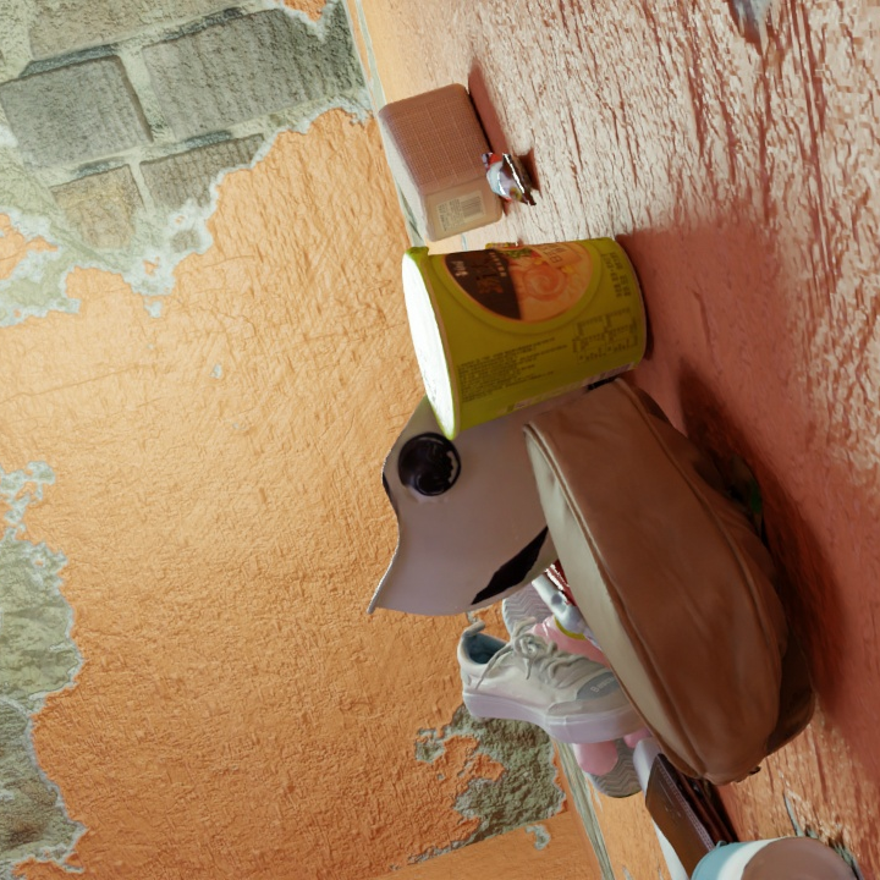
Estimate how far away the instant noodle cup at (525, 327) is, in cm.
65.6
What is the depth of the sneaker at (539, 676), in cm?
99.2
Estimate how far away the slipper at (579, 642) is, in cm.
116.6
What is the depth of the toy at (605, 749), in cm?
109.0
